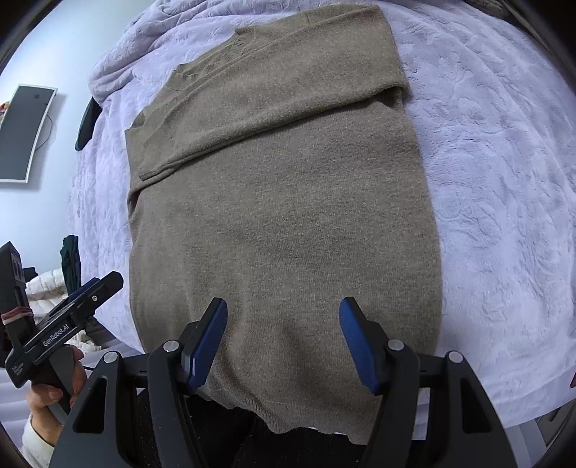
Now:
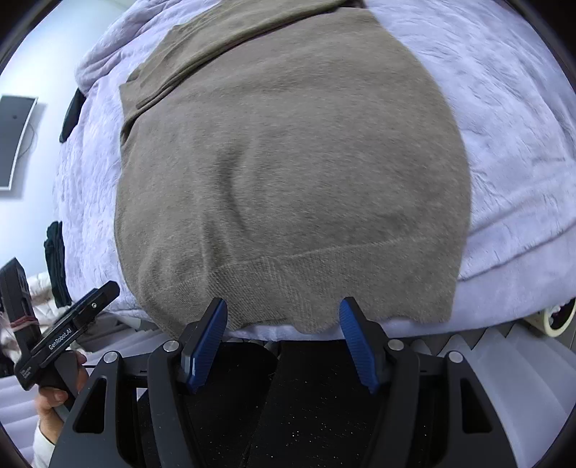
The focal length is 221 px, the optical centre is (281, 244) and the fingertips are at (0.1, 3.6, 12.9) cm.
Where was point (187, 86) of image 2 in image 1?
[191, 174]
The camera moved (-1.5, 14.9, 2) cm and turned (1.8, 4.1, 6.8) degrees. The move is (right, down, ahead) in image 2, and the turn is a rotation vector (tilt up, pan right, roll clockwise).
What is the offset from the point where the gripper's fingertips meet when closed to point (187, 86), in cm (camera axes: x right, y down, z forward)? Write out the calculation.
Match in image 1: (191, 174)
Lens distortion: too large to triangulate
Depth ≈ 19.9 cm
Right of the camera ≈ -11.5 cm
Down from the camera ≈ -19.2 cm
Offset = (right, down, depth) − fingertips = (-11.5, -19.2, 19.9) − (0.1, 3.6, 12.9) = (-11.6, -22.8, 7.0) cm
Would closing now pinch that exact spot? no
